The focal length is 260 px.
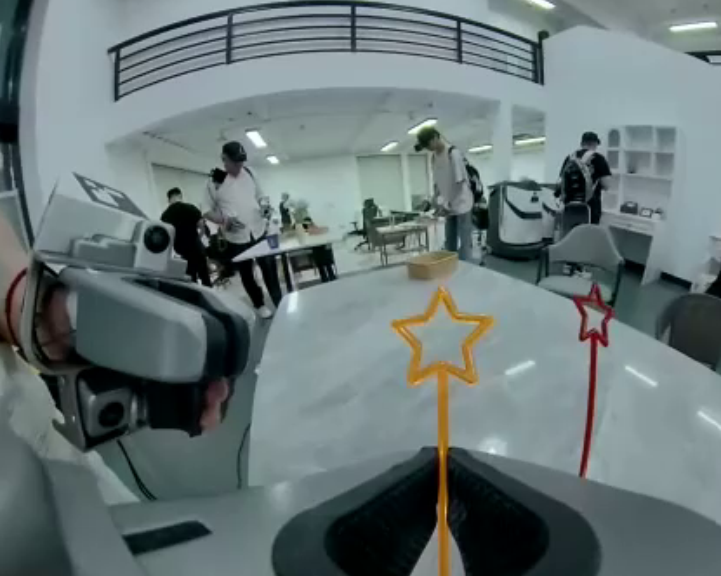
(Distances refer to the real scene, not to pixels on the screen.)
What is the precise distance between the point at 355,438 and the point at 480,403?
0.550 ft

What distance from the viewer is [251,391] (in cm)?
184.5

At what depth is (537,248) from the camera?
10.198 feet

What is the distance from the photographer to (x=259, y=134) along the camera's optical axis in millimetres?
4346

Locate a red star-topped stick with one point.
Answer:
[589,387]

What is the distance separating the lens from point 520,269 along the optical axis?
2883 millimetres

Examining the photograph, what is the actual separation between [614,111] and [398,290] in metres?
3.960

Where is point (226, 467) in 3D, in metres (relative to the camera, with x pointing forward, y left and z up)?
(1.259, 0.798, -0.936)

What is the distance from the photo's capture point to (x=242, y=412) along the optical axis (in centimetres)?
165.7

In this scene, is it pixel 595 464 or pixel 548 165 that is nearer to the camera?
pixel 595 464

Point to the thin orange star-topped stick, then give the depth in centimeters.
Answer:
(440, 340), 45.5 centimeters

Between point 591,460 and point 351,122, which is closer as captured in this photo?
point 591,460

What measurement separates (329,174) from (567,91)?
4.672m

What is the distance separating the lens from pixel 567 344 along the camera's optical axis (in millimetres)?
355

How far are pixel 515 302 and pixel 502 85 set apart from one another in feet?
14.060

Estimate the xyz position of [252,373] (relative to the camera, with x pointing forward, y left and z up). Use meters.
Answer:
(2.036, 0.868, -0.645)

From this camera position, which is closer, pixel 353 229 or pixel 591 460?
pixel 591 460

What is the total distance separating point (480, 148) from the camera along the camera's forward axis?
5.380 meters

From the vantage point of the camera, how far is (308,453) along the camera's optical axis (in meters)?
0.287

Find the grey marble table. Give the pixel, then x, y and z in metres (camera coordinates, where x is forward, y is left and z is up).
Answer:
(341, 354), at (0.478, 0.037, -0.120)
